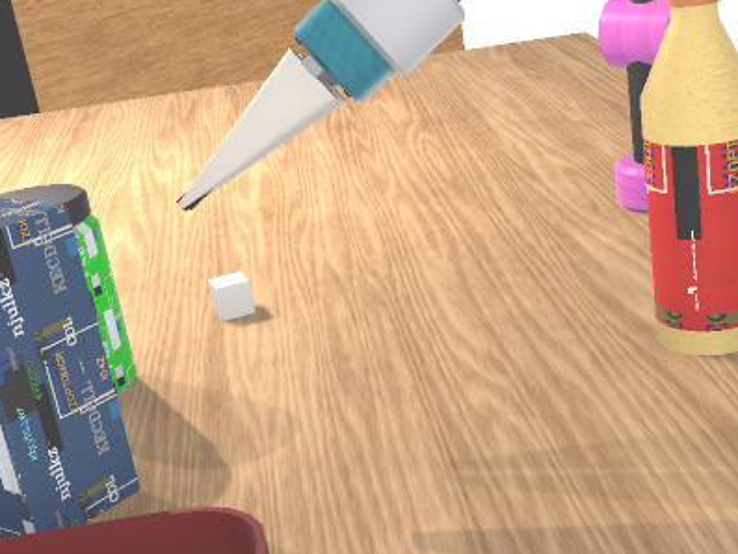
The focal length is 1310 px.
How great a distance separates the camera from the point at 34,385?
2.075 feet

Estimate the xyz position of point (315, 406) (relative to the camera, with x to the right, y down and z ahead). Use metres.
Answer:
(-0.031, 0.074, 0.754)

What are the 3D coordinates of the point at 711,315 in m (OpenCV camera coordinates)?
(0.193, 0.021, 0.726)

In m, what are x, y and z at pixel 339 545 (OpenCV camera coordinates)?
(-0.014, 0.124, 0.602)

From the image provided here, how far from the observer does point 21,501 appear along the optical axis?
63.6cm

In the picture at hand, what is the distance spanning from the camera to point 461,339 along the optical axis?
0.815 metres

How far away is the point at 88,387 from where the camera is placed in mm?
657

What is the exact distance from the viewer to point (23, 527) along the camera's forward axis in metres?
0.645

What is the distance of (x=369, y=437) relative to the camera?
0.704m

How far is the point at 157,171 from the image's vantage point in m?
1.358

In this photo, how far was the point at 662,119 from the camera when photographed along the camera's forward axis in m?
0.701

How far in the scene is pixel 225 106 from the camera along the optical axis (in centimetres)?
162.9
